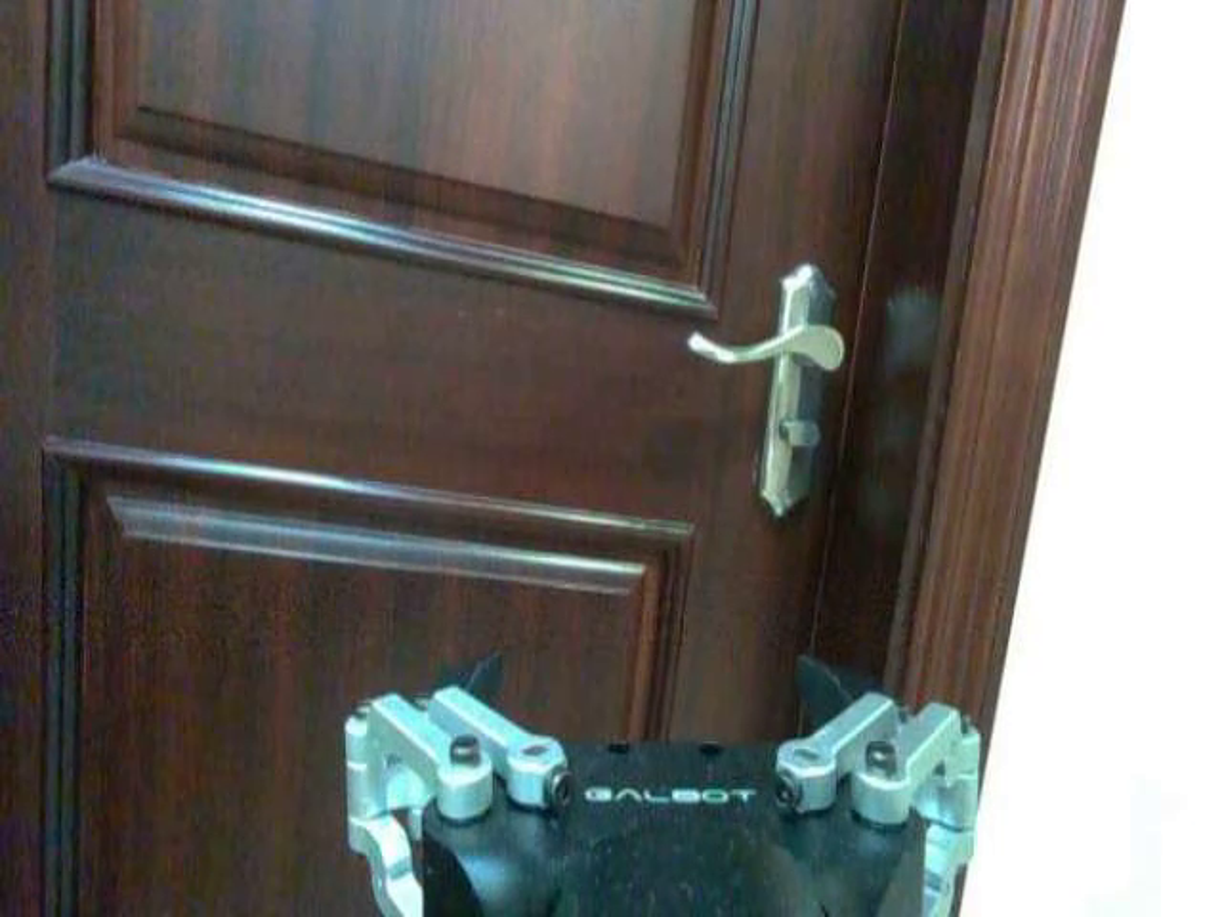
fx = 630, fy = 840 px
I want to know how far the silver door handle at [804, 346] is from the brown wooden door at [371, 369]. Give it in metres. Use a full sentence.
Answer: The distance from the silver door handle at [804, 346] to the brown wooden door at [371, 369] is 0.295 metres.
